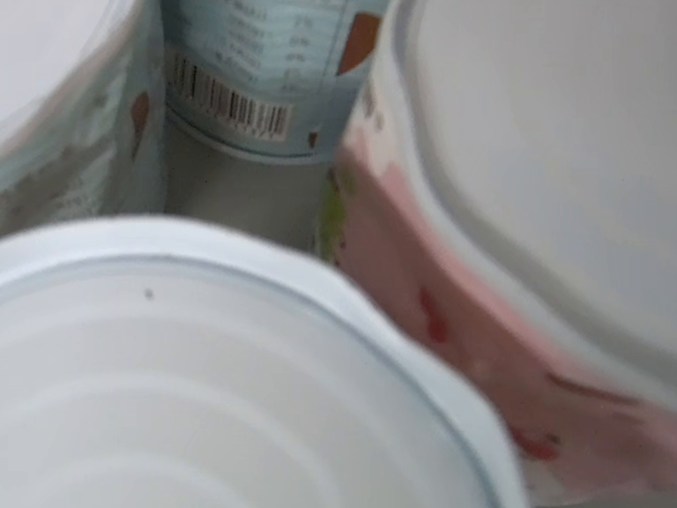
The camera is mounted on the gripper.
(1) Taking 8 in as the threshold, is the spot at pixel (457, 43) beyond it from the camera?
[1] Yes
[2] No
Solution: 2
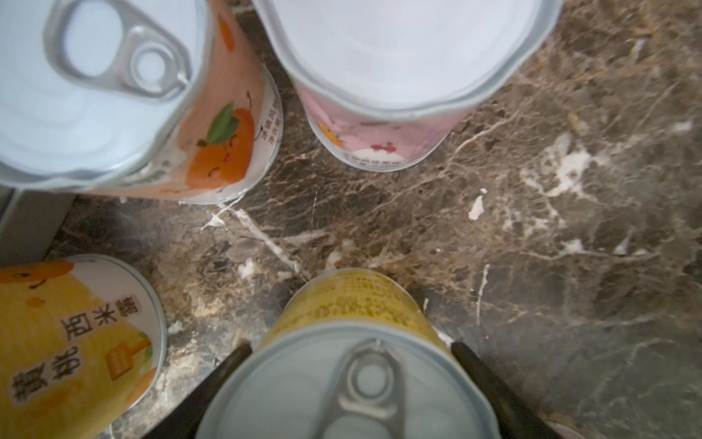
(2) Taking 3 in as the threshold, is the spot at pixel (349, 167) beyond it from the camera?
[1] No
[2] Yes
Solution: 2
